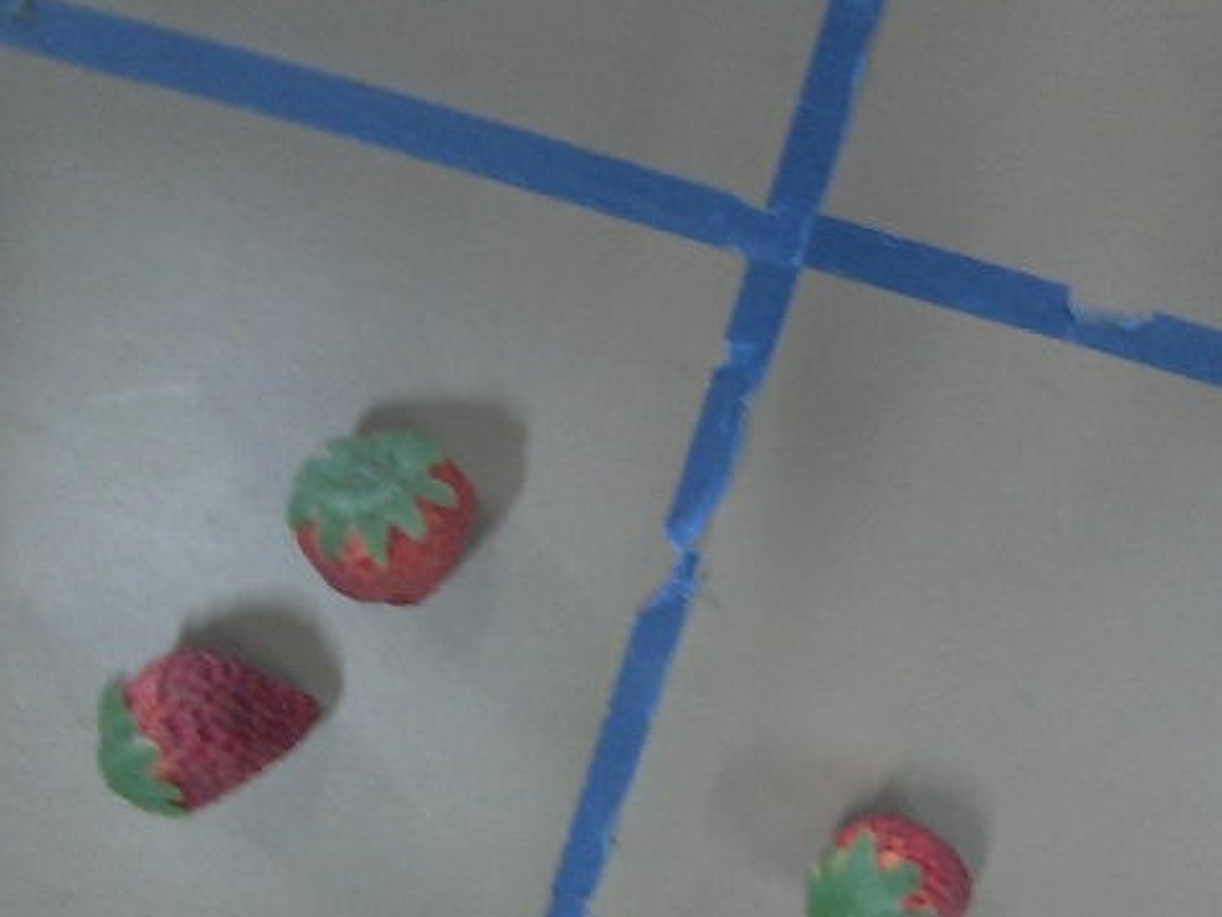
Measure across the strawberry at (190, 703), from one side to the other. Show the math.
Real span ≈ 2.7 cm
Opposite edges: (164, 656), (235, 784)
Span in pixels = √((235 − 164)² + (784 − 656)²) = 146 px
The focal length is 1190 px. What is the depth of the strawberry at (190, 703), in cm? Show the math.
Distance = focal length × real span ÷ span in pixels = 1190 × 2.7 ÷ 146 = 22.0 cm
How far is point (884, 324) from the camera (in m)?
0.220
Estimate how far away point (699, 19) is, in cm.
20.4
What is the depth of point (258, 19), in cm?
20.4
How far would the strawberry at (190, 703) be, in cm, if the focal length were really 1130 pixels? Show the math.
Distance = focal length × real span ÷ span in pixels = 1130 × 2.7 ÷ 146 = 20.9 cm
